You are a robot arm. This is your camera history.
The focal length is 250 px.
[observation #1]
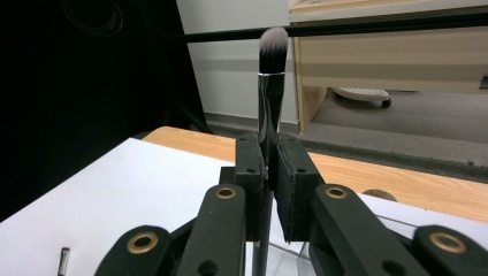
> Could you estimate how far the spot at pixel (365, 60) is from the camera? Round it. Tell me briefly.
About 1.22m from the camera.
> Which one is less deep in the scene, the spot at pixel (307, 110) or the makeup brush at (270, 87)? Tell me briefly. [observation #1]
The makeup brush at (270, 87) is closer to the camera.
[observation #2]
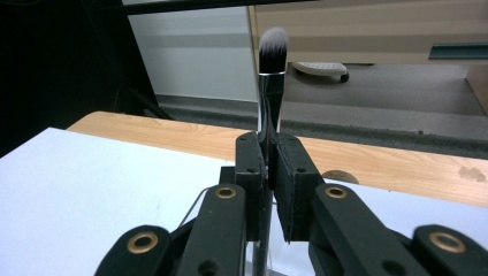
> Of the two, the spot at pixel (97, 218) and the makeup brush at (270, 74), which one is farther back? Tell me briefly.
The spot at pixel (97, 218) lies farther out.
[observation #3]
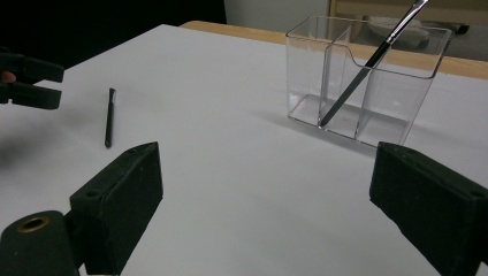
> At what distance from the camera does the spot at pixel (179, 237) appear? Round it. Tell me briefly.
The camera is 0.21m from the spot at pixel (179, 237).
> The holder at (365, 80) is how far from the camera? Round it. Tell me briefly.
I'd say 0.22m.
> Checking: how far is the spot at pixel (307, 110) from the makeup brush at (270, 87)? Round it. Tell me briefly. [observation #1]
1.57m or so.
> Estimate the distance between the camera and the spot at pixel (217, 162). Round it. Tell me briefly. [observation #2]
It's roughly 0.35m from the lens.
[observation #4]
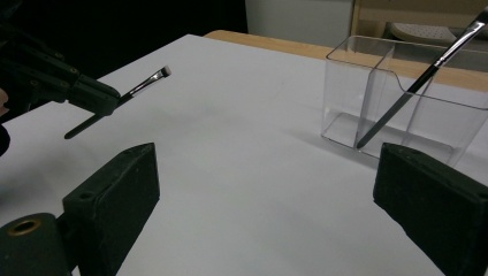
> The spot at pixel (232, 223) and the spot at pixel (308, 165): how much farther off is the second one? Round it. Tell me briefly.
Around 0.04m, I think.
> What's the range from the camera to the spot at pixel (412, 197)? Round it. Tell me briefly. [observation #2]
Around 0.26m.
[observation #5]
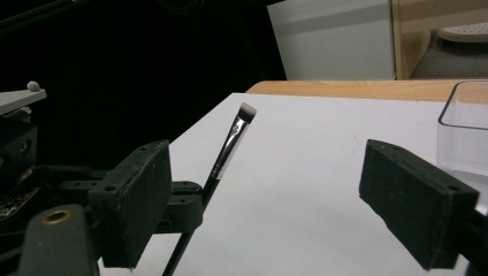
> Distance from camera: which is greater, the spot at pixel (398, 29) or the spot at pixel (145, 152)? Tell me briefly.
the spot at pixel (398, 29)
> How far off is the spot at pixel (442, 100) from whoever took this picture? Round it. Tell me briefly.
About 0.36m.
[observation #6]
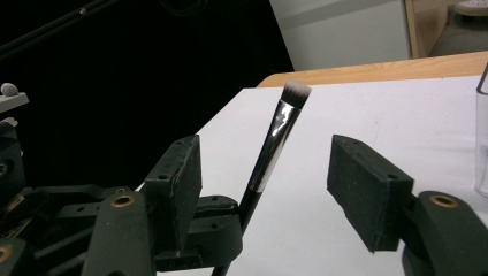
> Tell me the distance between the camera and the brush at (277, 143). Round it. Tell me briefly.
Somewhere near 0.10m.
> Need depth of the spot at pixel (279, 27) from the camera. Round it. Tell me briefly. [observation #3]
I'd estimate 1.59m.
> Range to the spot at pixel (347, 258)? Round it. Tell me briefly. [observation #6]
It's roughly 0.22m from the lens.
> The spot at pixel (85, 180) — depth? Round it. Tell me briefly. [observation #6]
Estimated at 1.12m.
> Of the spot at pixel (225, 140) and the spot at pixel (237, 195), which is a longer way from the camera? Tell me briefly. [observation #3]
The spot at pixel (225, 140) is more distant.
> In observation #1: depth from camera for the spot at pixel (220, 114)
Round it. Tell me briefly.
Maybe 1.87m.
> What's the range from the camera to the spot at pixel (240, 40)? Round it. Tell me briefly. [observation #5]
Approximately 1.50m.
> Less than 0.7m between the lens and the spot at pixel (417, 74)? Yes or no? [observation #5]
no
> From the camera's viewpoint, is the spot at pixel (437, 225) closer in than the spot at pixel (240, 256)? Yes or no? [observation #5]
yes
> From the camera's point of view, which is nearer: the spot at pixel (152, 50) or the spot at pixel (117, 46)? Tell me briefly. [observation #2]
I'd say the spot at pixel (117, 46).
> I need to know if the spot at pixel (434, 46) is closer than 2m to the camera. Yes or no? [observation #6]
yes
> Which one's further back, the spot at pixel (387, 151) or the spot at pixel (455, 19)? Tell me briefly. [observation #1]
The spot at pixel (387, 151) is deeper.
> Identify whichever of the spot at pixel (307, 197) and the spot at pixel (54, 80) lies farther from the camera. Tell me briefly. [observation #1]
The spot at pixel (54, 80), it's more distant.
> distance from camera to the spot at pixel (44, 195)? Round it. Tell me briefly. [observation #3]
About 0.27m from the camera.
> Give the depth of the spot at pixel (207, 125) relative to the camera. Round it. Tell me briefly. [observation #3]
That's 0.32m.
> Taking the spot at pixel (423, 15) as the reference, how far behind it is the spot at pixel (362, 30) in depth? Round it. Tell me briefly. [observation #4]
About 0.28m.
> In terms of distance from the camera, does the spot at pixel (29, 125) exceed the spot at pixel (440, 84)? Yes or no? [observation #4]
yes
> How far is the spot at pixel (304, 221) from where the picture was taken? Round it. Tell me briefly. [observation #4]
The spot at pixel (304, 221) sits about 0.22m away.
